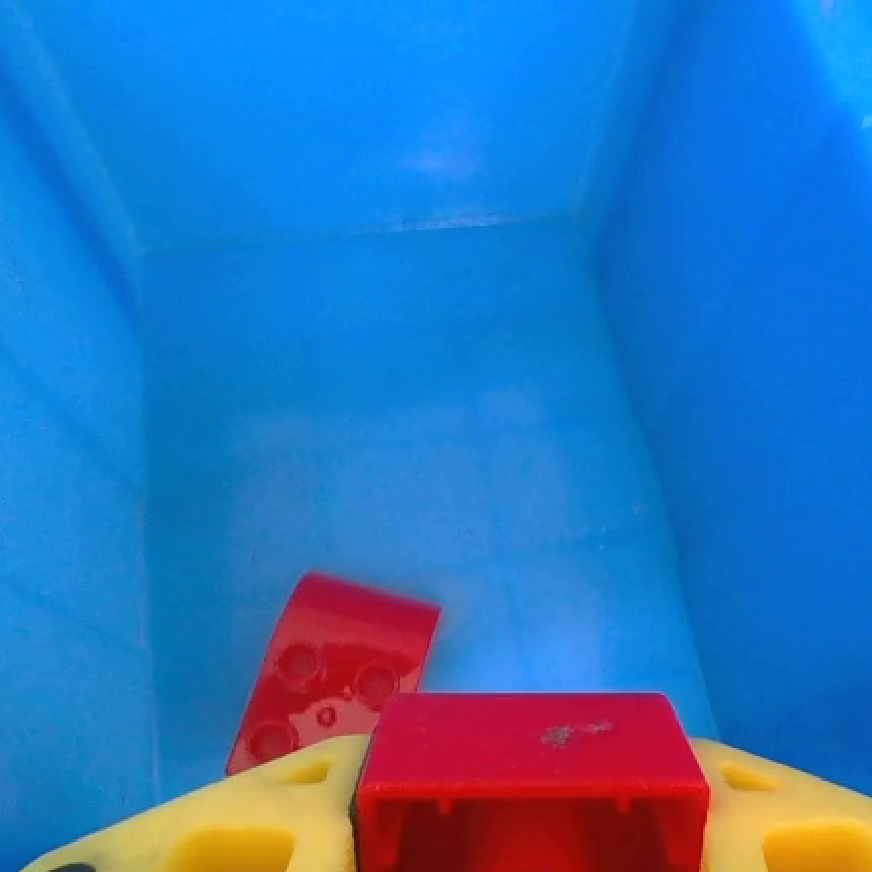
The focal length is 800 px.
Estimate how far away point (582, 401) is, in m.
0.213
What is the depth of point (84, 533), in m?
0.153
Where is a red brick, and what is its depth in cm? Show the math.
Position in the image: (531, 803)
Opposite edges: (356, 834), (702, 834)
Apparent size = 702 - 356 = 346 px
Actual size ≈ 2.9 cm
Depth = focal length × actual size / apparent size = 800 × 2.9 / 346 = 6.7 cm
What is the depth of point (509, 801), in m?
0.070
